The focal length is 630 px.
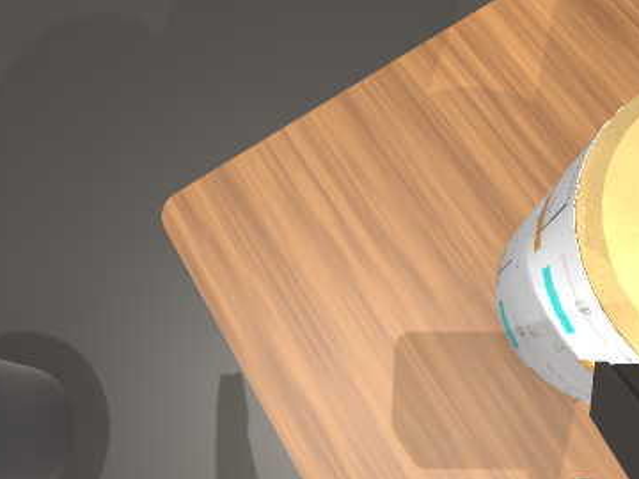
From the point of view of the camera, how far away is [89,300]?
0.25 m

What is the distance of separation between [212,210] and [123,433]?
0.09m

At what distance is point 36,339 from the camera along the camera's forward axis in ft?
0.81

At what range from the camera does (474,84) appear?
0.822 ft

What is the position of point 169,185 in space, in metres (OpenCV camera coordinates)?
(-0.061, -0.023, 0.256)

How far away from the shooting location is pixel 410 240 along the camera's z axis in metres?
0.24

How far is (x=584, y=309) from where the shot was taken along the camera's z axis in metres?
0.14

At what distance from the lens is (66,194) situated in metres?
0.26

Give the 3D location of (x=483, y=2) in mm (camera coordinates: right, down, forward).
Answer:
(71, -102, 259)

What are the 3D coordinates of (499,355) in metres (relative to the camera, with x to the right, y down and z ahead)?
(0.065, 0.041, 0.227)

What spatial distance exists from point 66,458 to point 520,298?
168 mm

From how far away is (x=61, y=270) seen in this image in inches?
9.96

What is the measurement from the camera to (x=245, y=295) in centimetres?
24.2

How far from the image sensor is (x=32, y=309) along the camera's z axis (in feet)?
0.82
